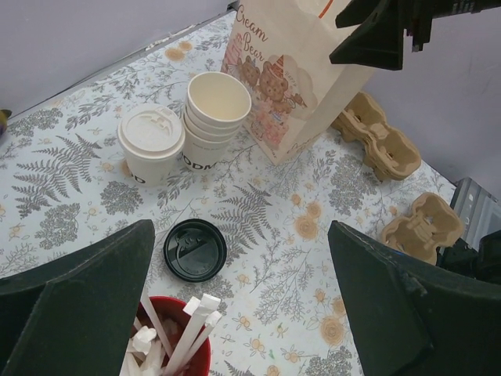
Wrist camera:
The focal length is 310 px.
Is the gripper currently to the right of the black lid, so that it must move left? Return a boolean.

True

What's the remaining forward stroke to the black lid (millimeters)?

143

